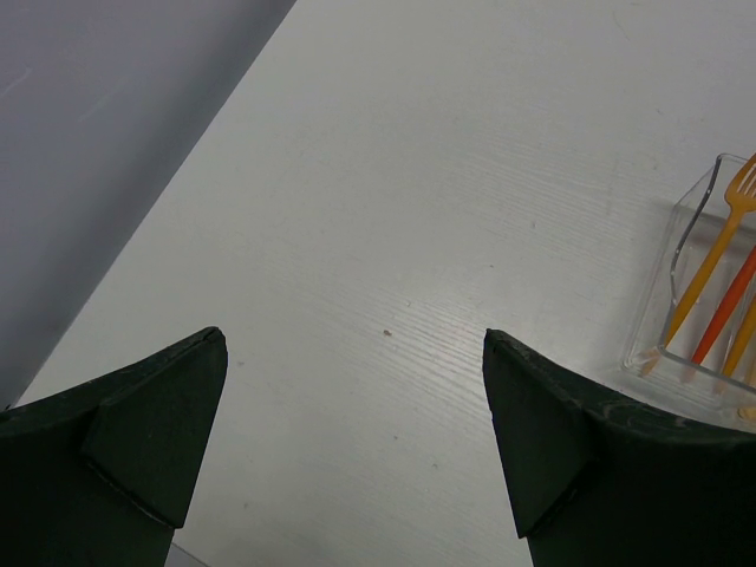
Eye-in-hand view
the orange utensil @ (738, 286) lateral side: right
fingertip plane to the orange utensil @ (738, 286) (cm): 12.3
